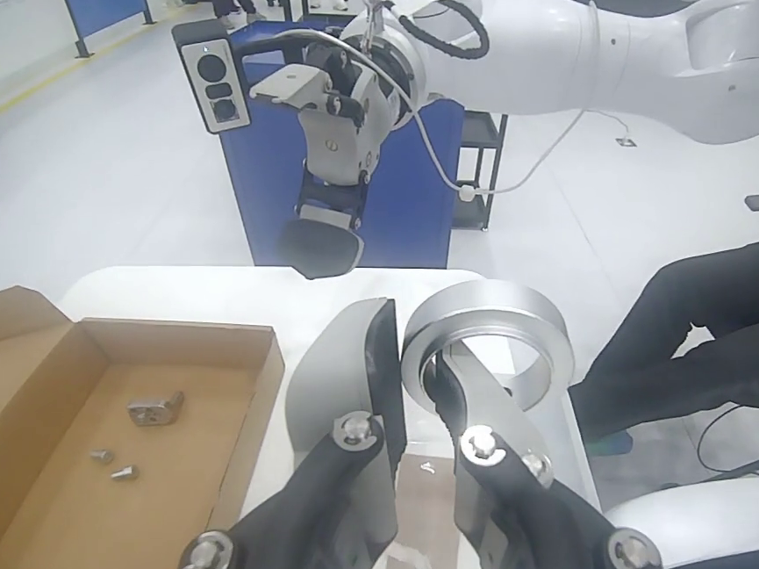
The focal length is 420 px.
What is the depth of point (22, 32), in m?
2.982
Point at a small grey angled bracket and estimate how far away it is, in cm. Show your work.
Position in the image: (153, 408)
Endpoints: (131, 418), (181, 406)
Span in pixels = sqrt((181 - 131)^2 + (418 - 406)^2) = 51 px
Physical span: about 4.9 cm
Distance = focal length * physical span / span in pixels = 420 * 4.9 / 51 = 40.4 cm
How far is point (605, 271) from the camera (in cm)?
190.6
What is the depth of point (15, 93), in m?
3.007
